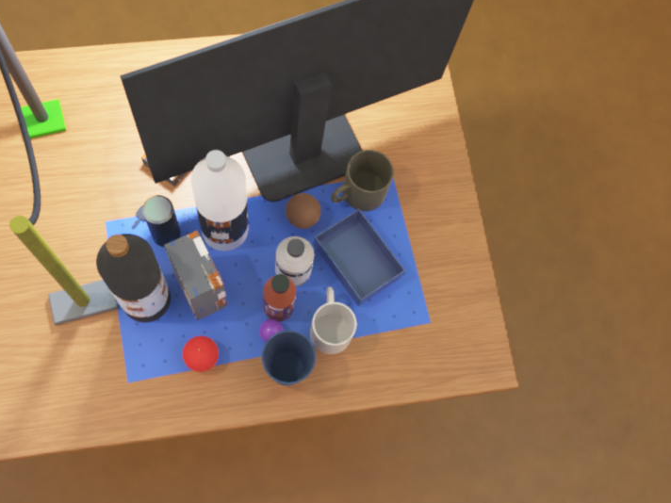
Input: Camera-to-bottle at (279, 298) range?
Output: 133 cm.
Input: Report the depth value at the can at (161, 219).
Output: 135 cm.
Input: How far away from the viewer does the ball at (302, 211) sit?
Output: 145 cm.
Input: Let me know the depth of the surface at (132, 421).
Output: 137 cm.
